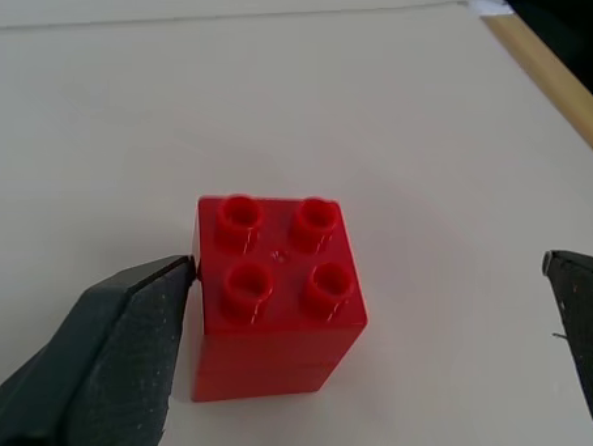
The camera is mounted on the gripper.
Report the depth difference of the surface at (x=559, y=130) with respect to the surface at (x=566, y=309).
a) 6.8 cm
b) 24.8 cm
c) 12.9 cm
c
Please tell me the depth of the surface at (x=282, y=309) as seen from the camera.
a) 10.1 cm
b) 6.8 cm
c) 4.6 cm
a
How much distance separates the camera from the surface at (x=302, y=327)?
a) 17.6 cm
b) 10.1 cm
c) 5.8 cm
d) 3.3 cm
b
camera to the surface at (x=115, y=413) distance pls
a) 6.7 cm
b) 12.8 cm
a
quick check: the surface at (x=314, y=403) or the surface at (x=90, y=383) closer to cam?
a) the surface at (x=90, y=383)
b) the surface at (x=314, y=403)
a
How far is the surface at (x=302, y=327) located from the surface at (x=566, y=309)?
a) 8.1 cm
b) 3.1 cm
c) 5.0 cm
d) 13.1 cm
c
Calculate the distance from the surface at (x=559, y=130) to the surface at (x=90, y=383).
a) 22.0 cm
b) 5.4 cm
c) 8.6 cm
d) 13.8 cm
a
